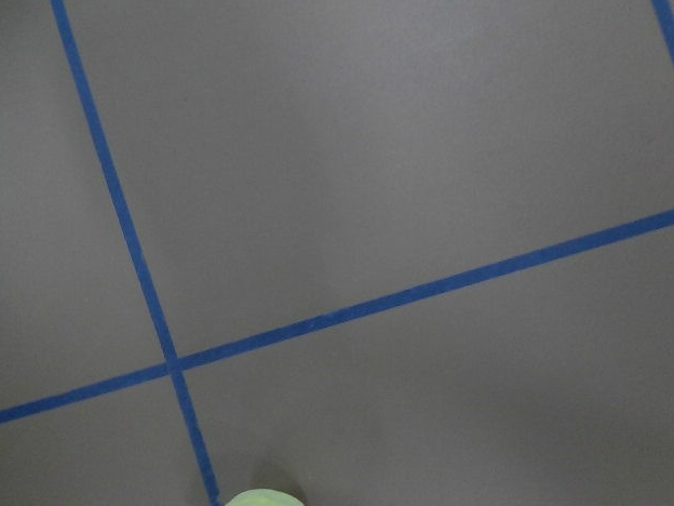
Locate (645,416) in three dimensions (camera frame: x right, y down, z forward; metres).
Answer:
(0.204, 0.108, 0.330)

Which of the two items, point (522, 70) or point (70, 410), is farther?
point (70, 410)

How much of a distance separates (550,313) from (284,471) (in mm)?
219

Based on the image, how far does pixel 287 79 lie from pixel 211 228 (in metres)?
0.121

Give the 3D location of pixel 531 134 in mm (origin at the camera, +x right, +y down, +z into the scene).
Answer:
(131, -80, 337)

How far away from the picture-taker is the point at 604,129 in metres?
0.330

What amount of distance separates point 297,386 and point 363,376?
0.048m

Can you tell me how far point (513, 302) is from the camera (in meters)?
0.340

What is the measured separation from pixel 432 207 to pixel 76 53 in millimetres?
293

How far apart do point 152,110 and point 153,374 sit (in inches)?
7.78

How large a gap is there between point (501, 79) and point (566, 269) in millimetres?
136

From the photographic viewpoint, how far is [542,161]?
0.336 meters

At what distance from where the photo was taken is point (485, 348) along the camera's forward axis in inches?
13.48

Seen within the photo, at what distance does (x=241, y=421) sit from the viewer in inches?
14.41

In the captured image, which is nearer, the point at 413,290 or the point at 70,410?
the point at 413,290

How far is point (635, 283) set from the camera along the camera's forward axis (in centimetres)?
32.9

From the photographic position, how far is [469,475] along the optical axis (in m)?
0.345

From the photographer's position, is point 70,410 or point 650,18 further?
point 70,410

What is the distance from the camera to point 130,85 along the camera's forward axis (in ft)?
1.224

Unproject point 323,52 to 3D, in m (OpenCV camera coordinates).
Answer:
(-0.010, -0.142, 0.354)

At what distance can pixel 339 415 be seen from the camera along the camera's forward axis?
1.169ft
